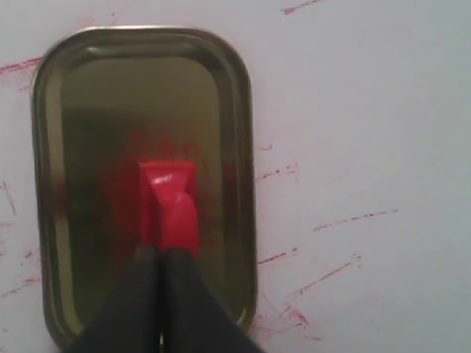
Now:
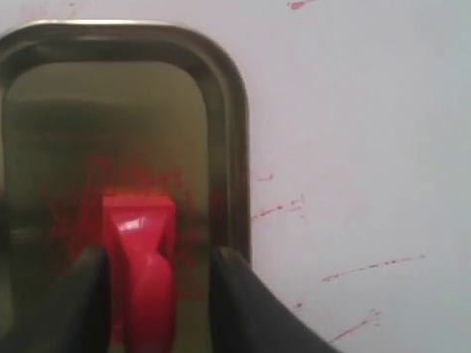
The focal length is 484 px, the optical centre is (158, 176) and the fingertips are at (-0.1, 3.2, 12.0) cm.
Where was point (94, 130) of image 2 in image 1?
[132, 111]
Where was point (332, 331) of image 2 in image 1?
[322, 271]
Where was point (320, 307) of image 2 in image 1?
[311, 251]
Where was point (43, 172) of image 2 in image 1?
[93, 144]
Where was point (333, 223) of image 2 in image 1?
[321, 184]
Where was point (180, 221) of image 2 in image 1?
[199, 182]
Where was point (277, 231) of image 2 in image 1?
[276, 190]
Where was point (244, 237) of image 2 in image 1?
[250, 196]
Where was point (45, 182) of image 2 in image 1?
[95, 151]
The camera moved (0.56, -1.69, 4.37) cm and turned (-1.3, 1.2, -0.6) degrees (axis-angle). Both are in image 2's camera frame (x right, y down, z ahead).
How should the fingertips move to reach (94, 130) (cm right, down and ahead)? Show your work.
Same point in image 1: (132, 111)
Lens distortion: small
Corrected for the turn = (132, 111) rotated by (1.3, -1.2, 0.6) degrees = (122, 99)
Disparity in y = 99 - 130 = -31 px
Pixels from centre = 99 - 176 = -77 px
Depth = (focal length · move down - pixels from centre · move ahead) / disparity = (484 · (-1.69) - (-77) · 4.37) / (-31) = (-817.96 - (-336.49)) / (-31) = -481.47 / (-31) = 15.5 cm
Right of the camera = (x - centre x) · depth / focal length = (94 - 158) · 15.5 / 484 = -2.0 cm
Down from the camera = (y - centre y) · depth / focal length = (130 - 176) · 15.5 / 484 = -1.5 cm
Offset = (right, down, depth) - fingertips = (-2.0, -1.5, 15.5) - (-0.1, 3.2, 12.0) = (-1.9, -4.7, 3.5) cm
Is that point where the fingertips would close? no
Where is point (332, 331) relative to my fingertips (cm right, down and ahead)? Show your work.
Same point in image 1: (322, 271)
Lens distortion: small
Corrected for the turn = (322, 271) rotated by (1.3, -1.2, 0.6) degrees = (309, 261)
Disparity in y = 261 - 331 = -70 px
Pixels from centre = 261 - 176 = 85 px
Depth = (focal length · move down - pixels from centre · move ahead) / disparity = (484 · (-1.69) - 85 · 4.37) / (-70) = (-817.96 - 371.45) / (-70) = -1189.41 / (-70) = 17.0 cm
Right of the camera = (x - centre x) · depth / focal length = (332 - 158) · 17.0 / 484 = 6.1 cm
Down from the camera = (y - centre y) · depth / focal length = (331 - 176) · 17.0 / 484 = 5.4 cm
Offset = (right, down, depth) - fingertips = (6.1, 5.4, 17.0) - (-0.1, 3.2, 12.0) = (6.2, 2.2, 5.0) cm
Is that point where the fingertips would close? no
